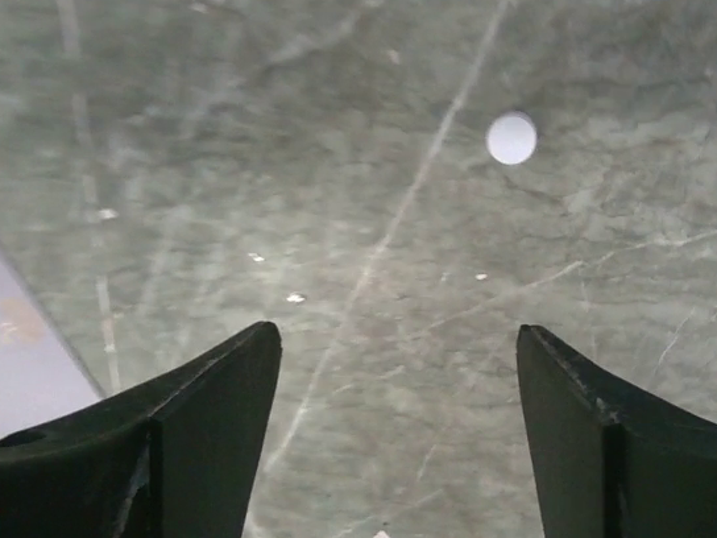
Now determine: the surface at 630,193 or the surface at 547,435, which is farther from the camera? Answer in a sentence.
I'd go with the surface at 630,193.
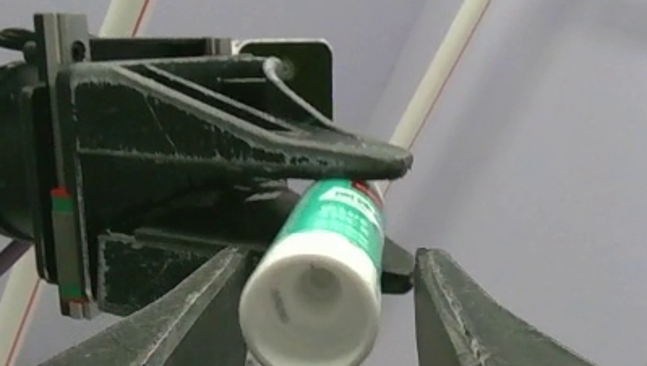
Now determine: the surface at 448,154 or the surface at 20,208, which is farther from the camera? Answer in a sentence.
I'd go with the surface at 448,154.
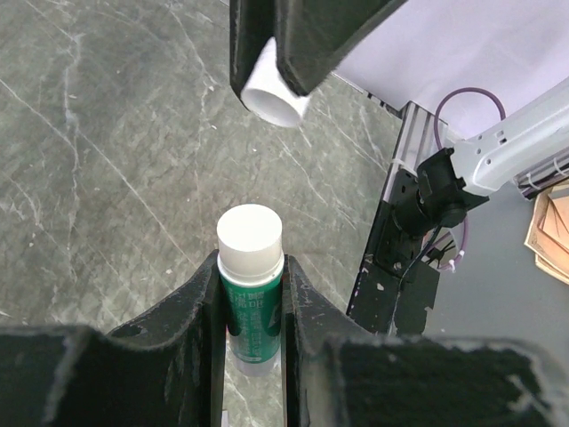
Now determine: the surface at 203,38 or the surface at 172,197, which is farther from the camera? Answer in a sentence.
I'd go with the surface at 203,38.
